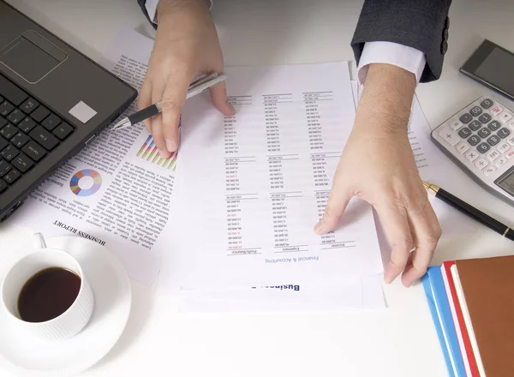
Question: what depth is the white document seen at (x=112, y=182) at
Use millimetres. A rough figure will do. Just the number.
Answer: 835

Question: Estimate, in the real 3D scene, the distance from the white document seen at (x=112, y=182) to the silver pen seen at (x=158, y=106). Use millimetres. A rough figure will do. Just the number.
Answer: 101

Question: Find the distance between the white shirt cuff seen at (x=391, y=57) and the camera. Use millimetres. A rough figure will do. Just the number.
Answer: 830

